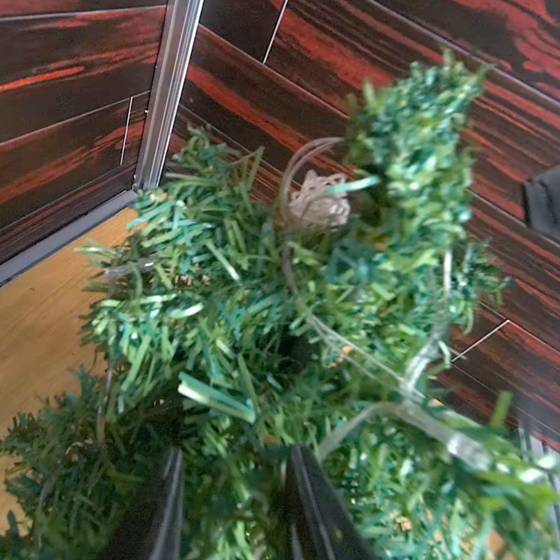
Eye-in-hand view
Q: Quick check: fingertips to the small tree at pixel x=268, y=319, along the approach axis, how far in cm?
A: 4.0
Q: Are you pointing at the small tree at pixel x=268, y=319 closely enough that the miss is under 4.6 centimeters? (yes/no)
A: Yes
